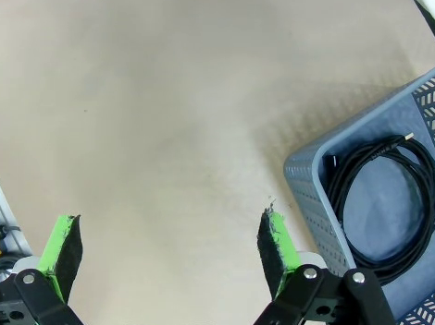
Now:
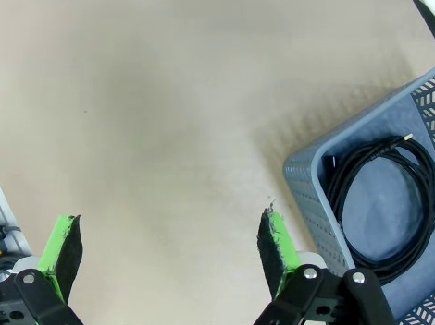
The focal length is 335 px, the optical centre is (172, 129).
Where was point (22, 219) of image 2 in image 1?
[22, 219]
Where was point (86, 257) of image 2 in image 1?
[86, 256]
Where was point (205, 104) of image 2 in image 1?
[205, 104]
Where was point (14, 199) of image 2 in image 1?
[13, 199]
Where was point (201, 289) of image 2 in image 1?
[201, 289]
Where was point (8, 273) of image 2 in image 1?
[8, 273]
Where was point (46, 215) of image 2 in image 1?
[46, 215]
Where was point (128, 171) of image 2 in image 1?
[127, 170]
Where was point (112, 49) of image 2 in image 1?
[112, 48]
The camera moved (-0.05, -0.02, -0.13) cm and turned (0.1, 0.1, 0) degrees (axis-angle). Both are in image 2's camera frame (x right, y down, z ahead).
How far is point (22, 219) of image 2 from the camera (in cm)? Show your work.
Match in image 1: (22, 219)
Lens distortion: too large to triangulate
Depth by eye ≈ 36.8 cm
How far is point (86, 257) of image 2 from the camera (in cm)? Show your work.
Match in image 1: (86, 256)
Lens distortion: too large to triangulate
Depth by eye ≈ 36.0 cm
